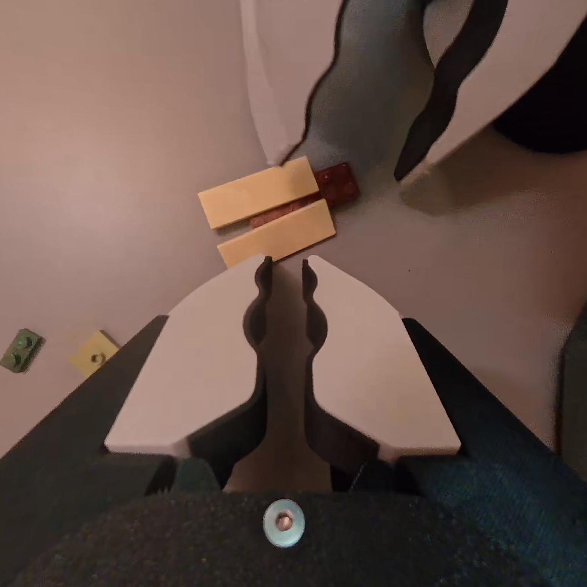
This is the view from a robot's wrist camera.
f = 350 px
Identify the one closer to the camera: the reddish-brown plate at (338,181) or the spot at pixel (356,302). the spot at pixel (356,302)
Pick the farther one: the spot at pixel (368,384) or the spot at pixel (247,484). the spot at pixel (247,484)
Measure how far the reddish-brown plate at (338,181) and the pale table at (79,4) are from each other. roughly 13.5 cm
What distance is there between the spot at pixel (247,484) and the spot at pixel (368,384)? roughly 9.9 cm
